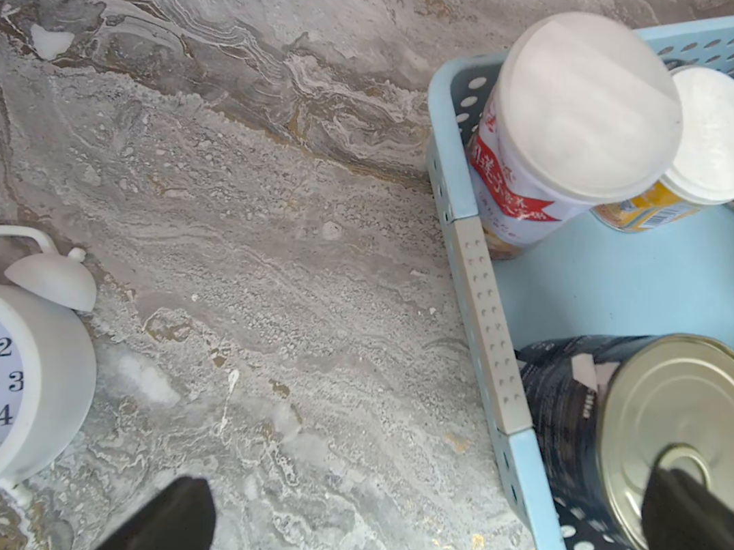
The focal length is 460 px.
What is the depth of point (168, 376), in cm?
22.5
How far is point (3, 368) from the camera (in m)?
0.19
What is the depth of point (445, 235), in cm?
25.7
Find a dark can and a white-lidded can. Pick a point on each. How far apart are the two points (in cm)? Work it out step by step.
Dark can: pixel (633, 402), depth ≈ 15.3 cm
White-lidded can: pixel (574, 140), depth ≈ 15.2 cm
Gap across the image ≈ 8.4 cm
Depth gap = 15.3 - 15.2 = 0.1 cm
Distance = √(gap across the image² + depth gap²) = √(8.4² + 0.1²) = 8.4 cm
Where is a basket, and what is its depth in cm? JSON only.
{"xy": [656, 282], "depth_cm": 28.0}
